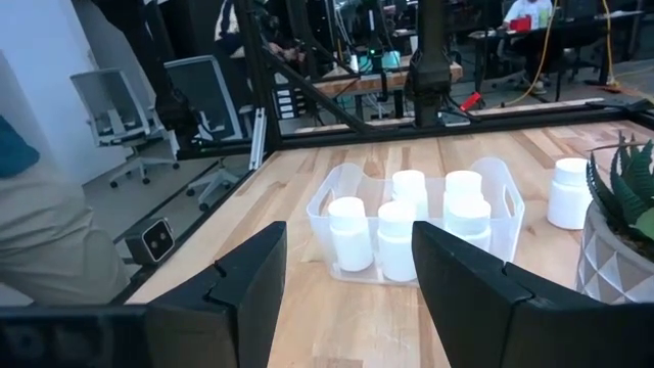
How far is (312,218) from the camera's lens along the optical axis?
33.9cm

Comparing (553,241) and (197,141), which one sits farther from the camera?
(197,141)

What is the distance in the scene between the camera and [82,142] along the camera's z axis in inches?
128.36

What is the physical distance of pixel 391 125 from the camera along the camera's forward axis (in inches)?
30.69

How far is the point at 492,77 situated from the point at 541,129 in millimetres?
3365

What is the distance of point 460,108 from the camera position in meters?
0.75

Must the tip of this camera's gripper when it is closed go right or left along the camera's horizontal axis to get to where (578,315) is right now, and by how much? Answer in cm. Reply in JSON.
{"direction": "right", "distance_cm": 2.4}

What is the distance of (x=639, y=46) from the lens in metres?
3.48

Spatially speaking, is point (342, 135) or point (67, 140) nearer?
point (342, 135)

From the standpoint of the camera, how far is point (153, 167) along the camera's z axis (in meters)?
3.65

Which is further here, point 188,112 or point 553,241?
point 188,112

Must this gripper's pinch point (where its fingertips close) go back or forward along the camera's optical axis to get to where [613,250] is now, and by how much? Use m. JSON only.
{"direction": "forward", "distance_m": 0.047}

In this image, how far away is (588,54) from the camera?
11.390ft

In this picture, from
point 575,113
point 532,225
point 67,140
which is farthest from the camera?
point 67,140

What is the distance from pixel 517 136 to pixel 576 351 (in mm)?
702

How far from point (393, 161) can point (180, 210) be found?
7.530ft

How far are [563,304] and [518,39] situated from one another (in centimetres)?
411.3

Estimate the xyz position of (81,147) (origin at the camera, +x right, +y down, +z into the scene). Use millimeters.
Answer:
(-2423, -365, 3254)

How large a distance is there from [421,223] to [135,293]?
0.39 metres

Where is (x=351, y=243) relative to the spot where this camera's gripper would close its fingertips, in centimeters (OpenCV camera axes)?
(1.4, 4.0, 21.9)

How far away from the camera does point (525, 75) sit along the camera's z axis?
3498 mm

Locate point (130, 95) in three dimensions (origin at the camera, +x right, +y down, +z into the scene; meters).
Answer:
(-1.593, -0.724, 2.680)

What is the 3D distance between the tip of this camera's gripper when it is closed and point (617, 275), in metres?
0.14

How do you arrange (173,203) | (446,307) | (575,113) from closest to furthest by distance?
(446,307)
(575,113)
(173,203)

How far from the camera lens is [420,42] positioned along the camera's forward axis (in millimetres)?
631

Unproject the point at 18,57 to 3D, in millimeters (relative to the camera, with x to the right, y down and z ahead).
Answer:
(-2617, -1080, 2806)

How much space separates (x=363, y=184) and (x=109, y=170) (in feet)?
12.50
